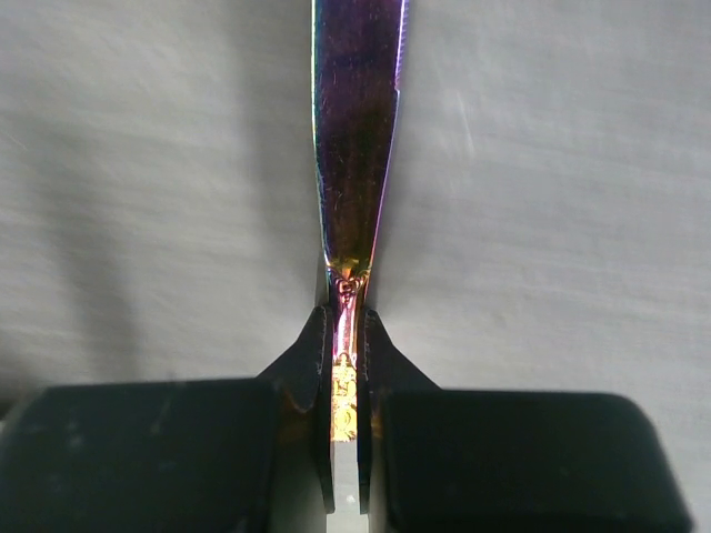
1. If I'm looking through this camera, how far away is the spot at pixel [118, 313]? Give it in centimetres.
15.2 cm
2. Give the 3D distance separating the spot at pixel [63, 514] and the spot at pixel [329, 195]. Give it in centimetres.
9.2 cm
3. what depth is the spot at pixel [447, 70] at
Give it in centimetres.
9.6 cm
